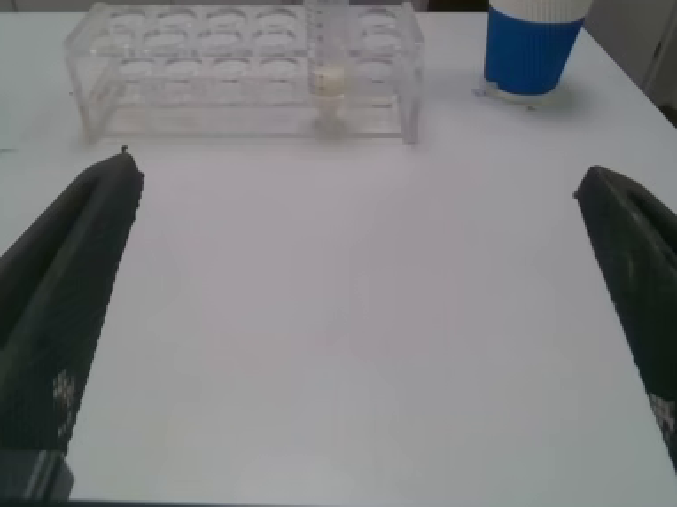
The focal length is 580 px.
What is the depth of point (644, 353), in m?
0.098
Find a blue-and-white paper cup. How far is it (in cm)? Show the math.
Pixel: (534, 18)
Opposite edges: (488, 27), (578, 33)
Apparent size = sqrt((578 - 488)**2 + (33 - 27)**2) = 90 px
Real size ~ 6.4 cm
Distance = focal length * real size / apparent size = 580 * 6.4 / 90 = 41.2 cm
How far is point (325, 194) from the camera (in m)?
0.367
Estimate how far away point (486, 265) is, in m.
0.319
